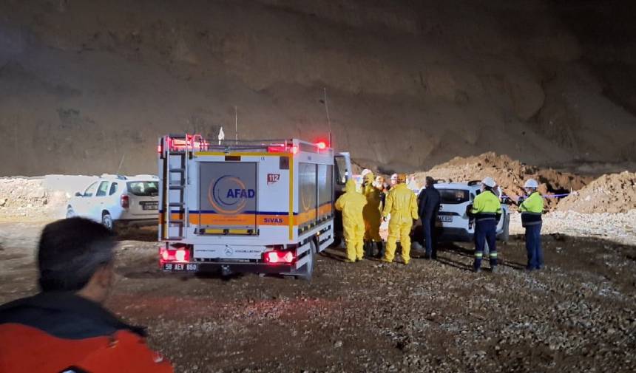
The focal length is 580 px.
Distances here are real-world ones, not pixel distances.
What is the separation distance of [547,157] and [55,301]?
52.5 metres

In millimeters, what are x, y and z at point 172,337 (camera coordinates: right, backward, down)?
(-1690, -6746, 1763)

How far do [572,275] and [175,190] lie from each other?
23.1 feet

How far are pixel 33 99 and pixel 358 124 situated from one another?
22.6m

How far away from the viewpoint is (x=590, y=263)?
11.6 metres

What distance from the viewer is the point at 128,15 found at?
4459cm

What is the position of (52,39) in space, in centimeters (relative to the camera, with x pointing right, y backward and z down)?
(-1900, -4147, -1052)

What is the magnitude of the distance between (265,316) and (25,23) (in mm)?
41563

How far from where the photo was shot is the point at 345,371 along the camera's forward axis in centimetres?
568

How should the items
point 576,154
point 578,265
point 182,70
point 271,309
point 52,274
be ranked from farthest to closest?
1. point 576,154
2. point 182,70
3. point 578,265
4. point 271,309
5. point 52,274

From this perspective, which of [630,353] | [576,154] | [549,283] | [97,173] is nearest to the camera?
[630,353]

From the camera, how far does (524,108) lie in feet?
187

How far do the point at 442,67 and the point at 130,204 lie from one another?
44.6 meters

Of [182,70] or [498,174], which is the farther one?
[182,70]

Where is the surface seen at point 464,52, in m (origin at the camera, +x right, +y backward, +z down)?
(14.99, -59.56, -13.74)

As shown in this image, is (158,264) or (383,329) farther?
(158,264)

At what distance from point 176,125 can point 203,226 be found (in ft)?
102

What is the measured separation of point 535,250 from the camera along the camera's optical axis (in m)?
10.7

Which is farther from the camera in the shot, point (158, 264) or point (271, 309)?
point (158, 264)

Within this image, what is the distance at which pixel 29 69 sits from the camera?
3834cm

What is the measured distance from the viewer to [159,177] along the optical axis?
887 cm

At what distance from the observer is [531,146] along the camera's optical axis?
50781 mm

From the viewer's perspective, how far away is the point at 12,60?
1533 inches
